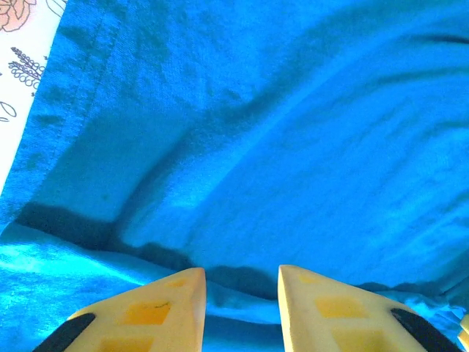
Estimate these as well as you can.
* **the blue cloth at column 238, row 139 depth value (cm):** 16.1
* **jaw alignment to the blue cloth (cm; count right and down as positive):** (-0.1, -2.0)
